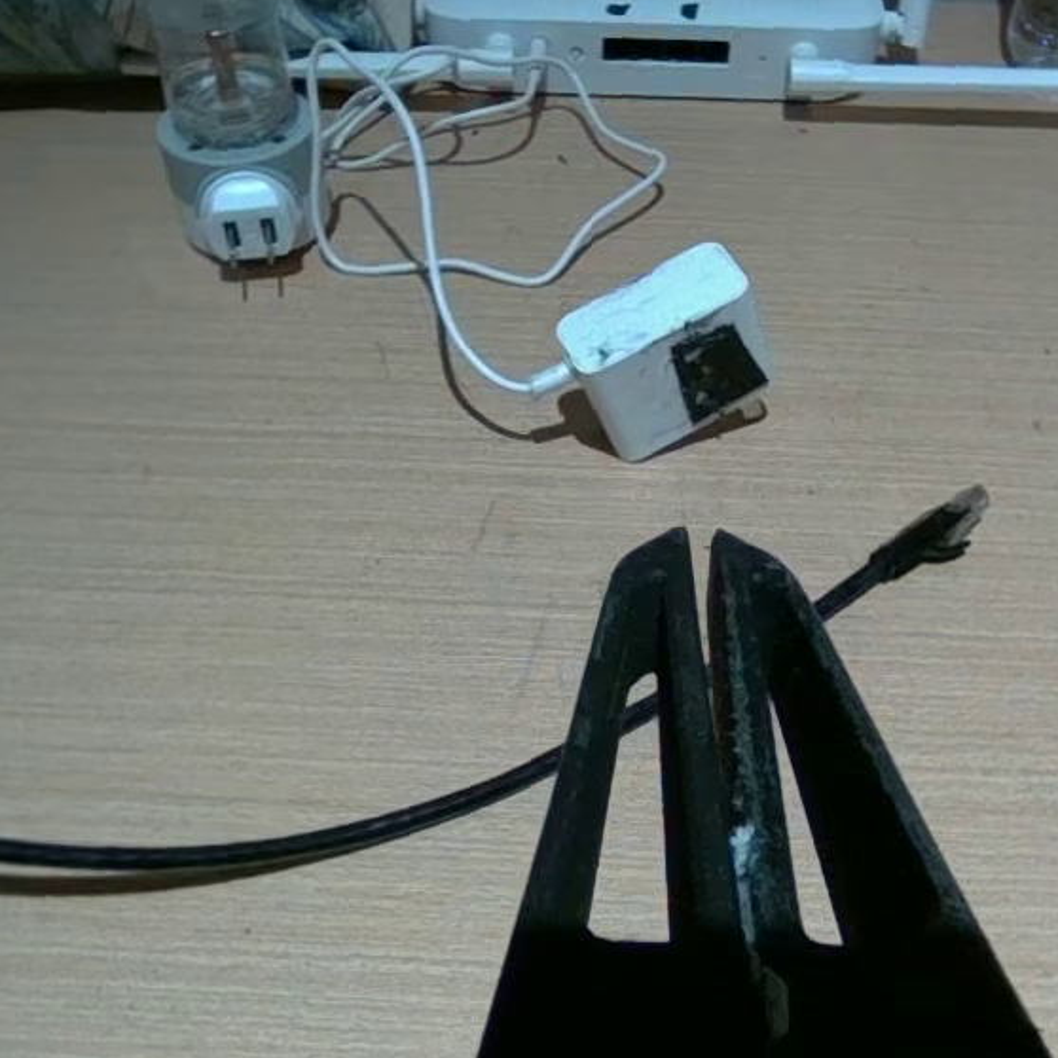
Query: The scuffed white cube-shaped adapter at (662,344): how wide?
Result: approximately 5.9 cm
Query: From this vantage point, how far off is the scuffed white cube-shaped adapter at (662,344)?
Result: approximately 38.0 cm
